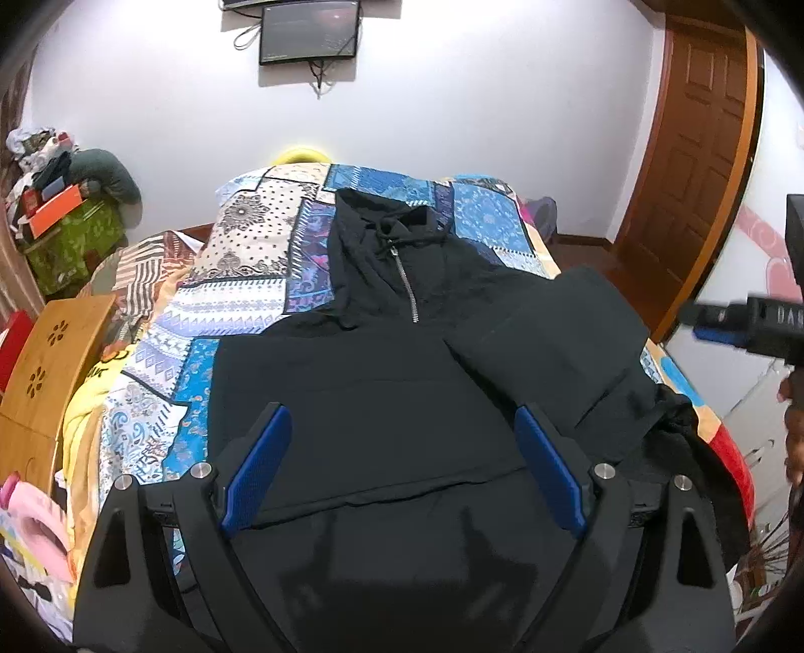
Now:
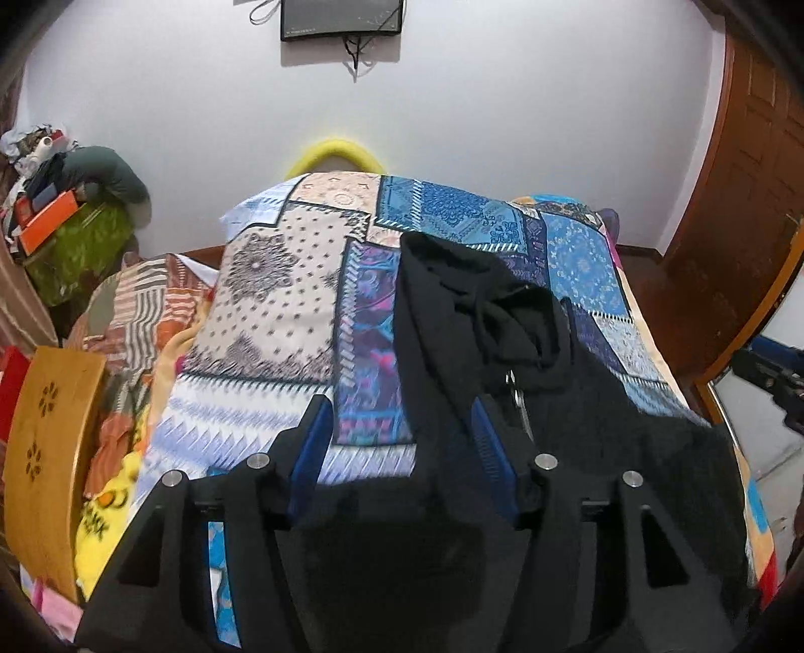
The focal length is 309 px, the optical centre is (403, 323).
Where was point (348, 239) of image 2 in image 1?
[303, 198]
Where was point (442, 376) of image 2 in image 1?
[351, 252]
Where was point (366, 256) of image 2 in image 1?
[315, 209]
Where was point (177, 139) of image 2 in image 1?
[168, 147]
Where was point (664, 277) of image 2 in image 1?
[615, 261]
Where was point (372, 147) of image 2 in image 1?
[331, 153]
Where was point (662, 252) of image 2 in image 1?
[612, 240]
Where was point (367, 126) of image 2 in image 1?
[328, 136]
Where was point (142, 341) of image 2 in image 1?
[141, 297]
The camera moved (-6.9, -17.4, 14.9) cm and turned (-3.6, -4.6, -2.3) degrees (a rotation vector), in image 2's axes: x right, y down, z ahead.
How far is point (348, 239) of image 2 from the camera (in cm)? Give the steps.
In image 1: (303, 198)
Lens distortion: too large to triangulate
Depth ≈ 39.8 cm
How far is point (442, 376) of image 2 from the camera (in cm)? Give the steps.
In image 1: (351, 252)
Lens distortion: small
Corrected for the turn = (351, 252) rotated by (3.6, 4.6, 2.3) degrees = (379, 230)
Disparity in y = 230 − 376 = -146 px
Pixels from centre = 230 − 323 = -93 px
Depth = (focal length × move down − pixels from centre × move ahead) / disparity = (309 × (-17.4) − (-93) × 14.9) / (-146) = (-5376.6 − (-1385.7)) / (-146) = -3990.9 / (-146) = 27.3 cm
